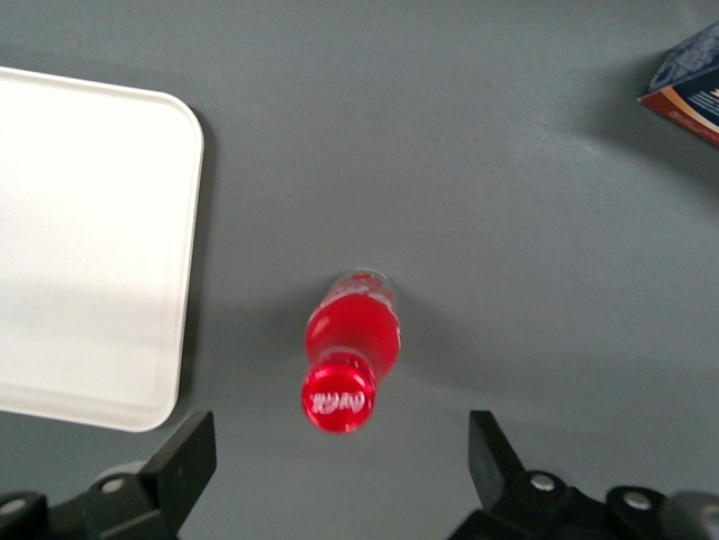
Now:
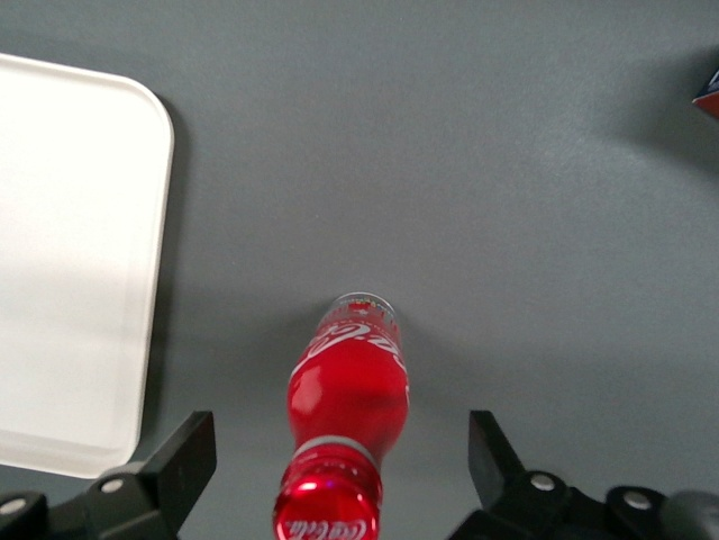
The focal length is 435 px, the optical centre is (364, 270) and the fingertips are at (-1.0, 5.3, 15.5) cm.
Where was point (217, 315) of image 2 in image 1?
[241, 291]
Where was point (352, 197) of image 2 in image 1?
[353, 188]
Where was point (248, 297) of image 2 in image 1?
[267, 275]
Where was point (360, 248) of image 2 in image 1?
[360, 230]
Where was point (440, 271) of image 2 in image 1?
[430, 249]
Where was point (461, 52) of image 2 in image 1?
[441, 64]
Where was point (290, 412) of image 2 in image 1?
[306, 345]
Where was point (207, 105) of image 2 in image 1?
[230, 113]
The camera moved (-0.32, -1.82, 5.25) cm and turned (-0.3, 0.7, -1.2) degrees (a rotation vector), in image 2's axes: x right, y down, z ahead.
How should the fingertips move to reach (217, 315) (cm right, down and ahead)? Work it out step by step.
Same point in image 1: (241, 291)
Lens distortion: small
Corrected for the turn = (241, 291) rotated by (0.3, -0.7, 1.2) degrees = (235, 286)
Shift in y = 286 − 315 = -29 px
Pixels from centre = 286 − 270 = 16 px
Depth = (focal length × move down − pixels from centre × move ahead) ÷ shift = (435 × (-1.82) − 16 × 5.25) ÷ (-29) = (-791.7 − 84) ÷ (-29) = -875.7 ÷ (-29) = 30.2 cm
Right of the camera = (x − centre x) × depth ÷ focal length = (217 − 364) × 30.2 ÷ 435 = -10.2 cm
Down from the camera = (y − centre y) × depth ÷ focal length = (315 − 270) × 30.2 ÷ 435 = 3.1 cm
Offset = (right, down, depth) − fingertips = (-10.2, 3.1, 30.2) − (-1.0, 5.3, 15.5) = (-9.2, -2.2, 14.7) cm
Between the fingers? no
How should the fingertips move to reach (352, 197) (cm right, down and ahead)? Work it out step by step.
Same point in image 1: (353, 188)
Lens distortion: small
Corrected for the turn = (353, 188) rotated by (0.3, -0.7, 1.2) degrees = (349, 185)
Shift in y = 185 − 197 = -12 px
Pixels from centre = 185 − 270 = -85 px
Depth = (focal length × move down − pixels from centre × move ahead) ÷ shift = (435 × (-1.82) − (-85) × 5.25) ÷ (-12) = (-791.7 − (-446.25)) ÷ (-12) = -345.45 ÷ (-12) = 28.8 cm
Right of the camera = (x − centre x) × depth ÷ focal length = (352 − 364) × 28.8 ÷ 435 = -0.8 cm
Down from the camera = (y − centre y) × depth ÷ focal length = (197 − 270) × 28.8 ÷ 435 = -4.8 cm
Offset = (right, down, depth) − fingertips = (-0.8, -4.8, 28.8) − (-1.0, 5.3, 15.5) = (0.2, -10.1, 13.3) cm
Between the fingers? no
